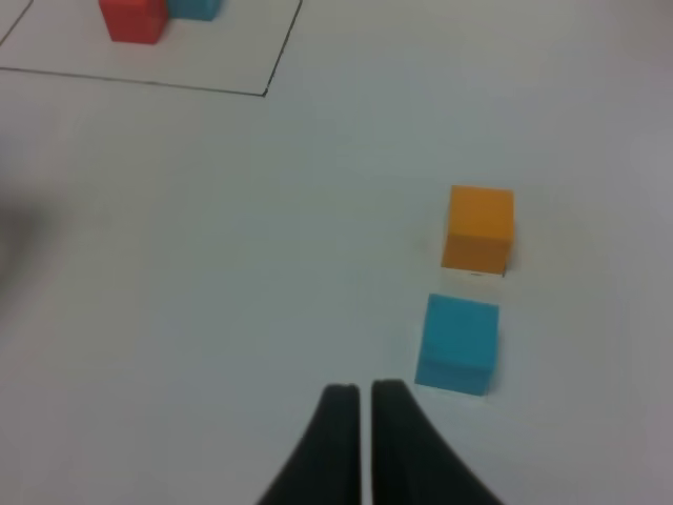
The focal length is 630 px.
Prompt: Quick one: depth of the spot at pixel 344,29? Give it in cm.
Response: 57.3cm

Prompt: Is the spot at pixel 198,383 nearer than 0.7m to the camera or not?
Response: Yes

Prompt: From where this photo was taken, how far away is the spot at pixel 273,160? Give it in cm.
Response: 48.1cm

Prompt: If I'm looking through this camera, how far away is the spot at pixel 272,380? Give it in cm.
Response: 37.7cm

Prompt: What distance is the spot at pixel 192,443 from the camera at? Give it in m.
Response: 0.355m

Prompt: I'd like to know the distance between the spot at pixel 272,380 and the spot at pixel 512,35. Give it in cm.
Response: 38.3cm

